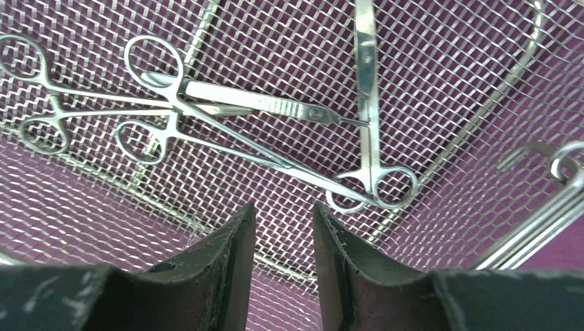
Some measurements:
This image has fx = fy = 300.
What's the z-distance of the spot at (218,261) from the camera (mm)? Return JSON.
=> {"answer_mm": 78}
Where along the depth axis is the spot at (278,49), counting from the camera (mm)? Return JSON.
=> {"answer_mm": 155}
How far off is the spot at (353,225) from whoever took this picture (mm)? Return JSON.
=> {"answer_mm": 193}
